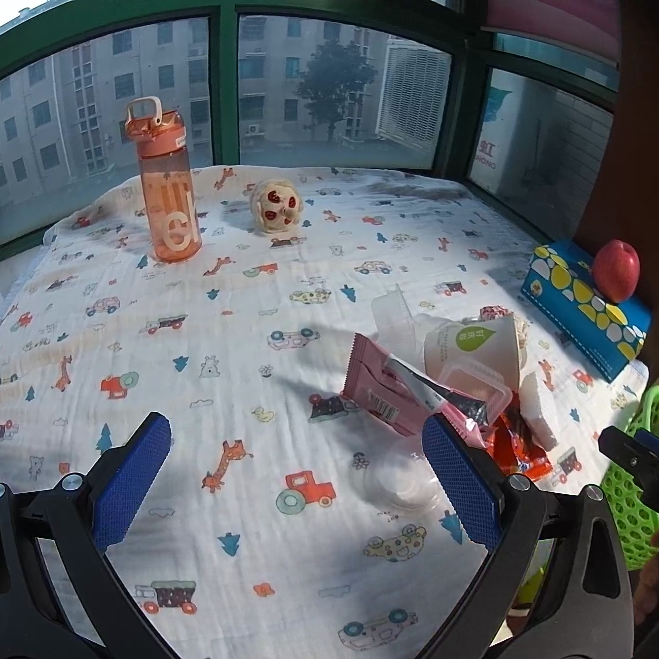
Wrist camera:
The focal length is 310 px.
1. Which way, left or right in the image, would the pink wrapper be shoved if the white foam block @ 538,406 were pushed straight into it?
A: left
B: right
A
2. Bucketing x into two bins where bin 0 is the left half, which does the paper cup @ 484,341 fall in, column 0 or column 1?
A: column 0
B: column 1
B
3. Someone sharing the camera's viewpoint is told to glance toward the paper cup. With 12 o'clock straight ahead, should they glance nearer 9 o'clock or 3 o'clock?
A: 9 o'clock
B: 3 o'clock
B
4. If I tell someone standing where the camera is to look left of the white foam block @ 538,406 to find the pink wrapper, is that correct advice?
A: yes
B: no
A
